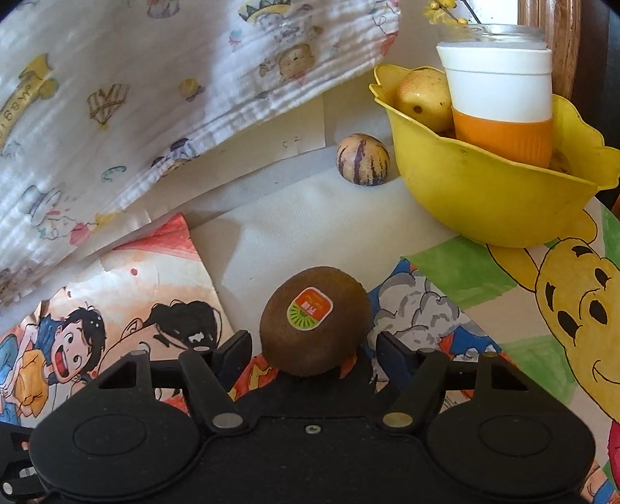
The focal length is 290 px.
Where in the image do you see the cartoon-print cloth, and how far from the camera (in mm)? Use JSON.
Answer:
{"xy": [163, 89], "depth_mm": 150}

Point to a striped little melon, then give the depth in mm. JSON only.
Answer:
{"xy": [363, 160], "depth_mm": 237}

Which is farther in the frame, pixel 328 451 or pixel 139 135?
pixel 139 135

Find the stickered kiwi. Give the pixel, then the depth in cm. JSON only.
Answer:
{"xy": [313, 320], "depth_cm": 13.3}

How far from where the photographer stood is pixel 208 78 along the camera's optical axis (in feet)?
0.52

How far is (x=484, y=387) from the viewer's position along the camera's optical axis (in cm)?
6.3

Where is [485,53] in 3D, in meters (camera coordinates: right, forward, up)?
(0.099, 0.110, 0.123)

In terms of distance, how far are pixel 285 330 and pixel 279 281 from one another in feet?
0.25

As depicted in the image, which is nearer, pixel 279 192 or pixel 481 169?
pixel 481 169

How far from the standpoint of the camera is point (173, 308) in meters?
0.20

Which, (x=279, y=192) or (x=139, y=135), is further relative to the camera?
(x=279, y=192)

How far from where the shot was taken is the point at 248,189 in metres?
0.26

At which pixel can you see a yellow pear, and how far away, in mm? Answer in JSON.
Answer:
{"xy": [424, 99], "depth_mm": 180}

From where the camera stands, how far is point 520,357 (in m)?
0.14

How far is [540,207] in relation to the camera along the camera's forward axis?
0.13m

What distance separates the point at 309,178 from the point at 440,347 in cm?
19.7

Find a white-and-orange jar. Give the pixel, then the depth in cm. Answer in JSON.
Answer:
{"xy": [500, 93], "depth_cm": 12.3}

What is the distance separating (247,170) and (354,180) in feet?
0.32

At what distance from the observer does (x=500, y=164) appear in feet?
0.39

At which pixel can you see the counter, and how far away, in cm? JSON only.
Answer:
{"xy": [310, 237], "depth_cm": 23.1}

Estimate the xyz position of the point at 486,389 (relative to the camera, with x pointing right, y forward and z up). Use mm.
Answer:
(46, 62, -32)

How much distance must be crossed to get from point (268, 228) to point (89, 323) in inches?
7.42

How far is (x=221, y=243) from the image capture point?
23.7 centimetres
